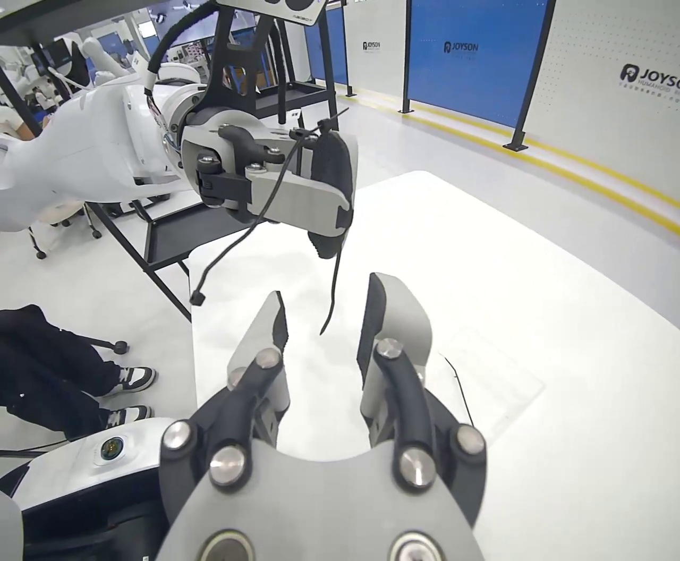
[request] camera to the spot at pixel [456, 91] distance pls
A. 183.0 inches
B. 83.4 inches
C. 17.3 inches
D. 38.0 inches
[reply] B. 83.4 inches
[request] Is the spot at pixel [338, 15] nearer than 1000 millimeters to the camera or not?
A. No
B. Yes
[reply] A. No
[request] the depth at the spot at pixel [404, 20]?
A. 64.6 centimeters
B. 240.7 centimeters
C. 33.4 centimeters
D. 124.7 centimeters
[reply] B. 240.7 centimeters
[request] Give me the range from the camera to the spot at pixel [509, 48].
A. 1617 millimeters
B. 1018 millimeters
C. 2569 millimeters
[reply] A. 1617 millimeters
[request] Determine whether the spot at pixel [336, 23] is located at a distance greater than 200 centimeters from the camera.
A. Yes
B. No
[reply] A. Yes
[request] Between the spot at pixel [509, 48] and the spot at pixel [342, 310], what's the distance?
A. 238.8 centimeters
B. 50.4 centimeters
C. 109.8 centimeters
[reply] A. 238.8 centimeters
